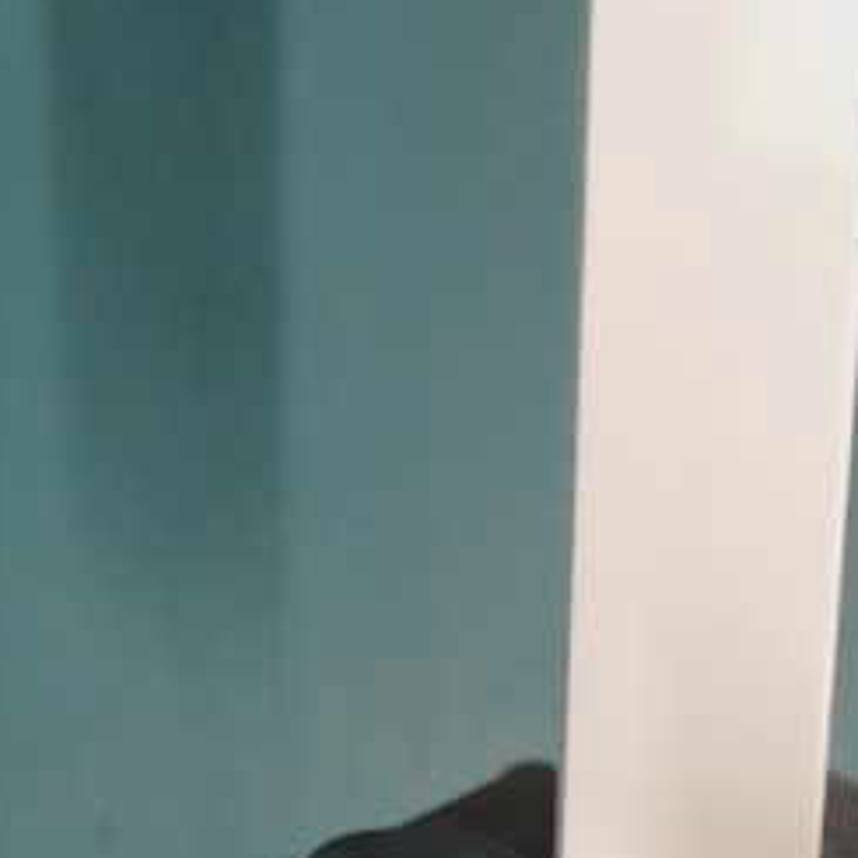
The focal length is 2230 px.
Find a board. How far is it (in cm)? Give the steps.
Position in the image: (712, 404)
Endpoints: (568, 659), (834, 672)
Size in pixels = sqrt((834 - 568)^2 + (672 - 659)^2) = 266 px
True size: about 1.5 cm
Depth = focal length * true size / size in pixels = 2230 * 1.5 / 266 = 12.6 cm
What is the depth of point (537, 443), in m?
0.333
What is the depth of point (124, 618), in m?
0.342
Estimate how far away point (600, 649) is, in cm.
12.1
